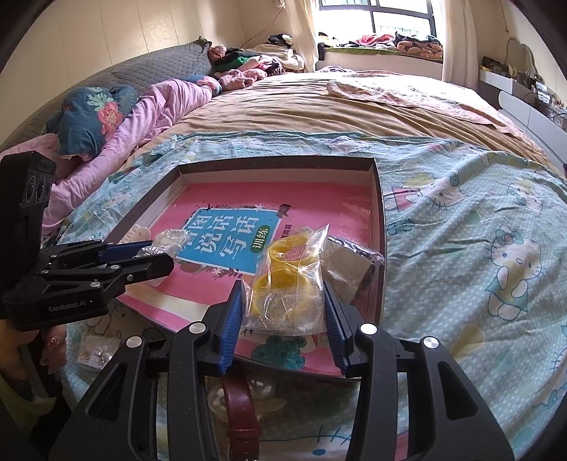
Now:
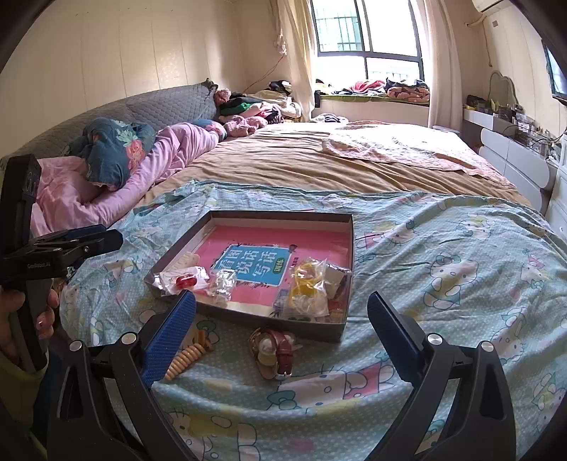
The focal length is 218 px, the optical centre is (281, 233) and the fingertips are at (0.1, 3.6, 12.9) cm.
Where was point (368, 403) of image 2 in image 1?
out of view
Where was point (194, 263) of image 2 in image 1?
[141, 238]
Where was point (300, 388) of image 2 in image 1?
out of view
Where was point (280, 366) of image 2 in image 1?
[235, 453]
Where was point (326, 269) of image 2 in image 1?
[334, 249]
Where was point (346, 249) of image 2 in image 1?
[367, 211]
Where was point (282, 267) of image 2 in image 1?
[266, 242]
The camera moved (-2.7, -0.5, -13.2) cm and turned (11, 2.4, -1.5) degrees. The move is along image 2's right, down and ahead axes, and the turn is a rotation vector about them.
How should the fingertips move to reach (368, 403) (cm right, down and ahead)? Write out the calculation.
In image 1: out of view, so can't triangulate
Depth by eye ≈ 14.2 cm
Right of the camera ≈ 7.9 cm
Down from the camera ≈ 15.5 cm
From the fingertips = (right, down, depth) - fingertips = (7.9, 15.5, 14.2) - (0.1, 3.6, 12.9) = (7.8, 11.9, 1.3) cm
Between the fingers? no
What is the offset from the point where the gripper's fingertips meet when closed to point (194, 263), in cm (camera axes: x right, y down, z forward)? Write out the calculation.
In image 1: (141, 238)
Lens distortion: too large to triangulate
Depth by eye ≈ 33.0 cm
Right of the camera ≈ -14.1 cm
Down from the camera ≈ 4.8 cm
From the fingertips = (right, down, depth) - fingertips = (-14.1, 4.8, 33.0) - (0.1, 3.6, 12.9) = (-14.2, 1.2, 20.1) cm
Between the fingers? no
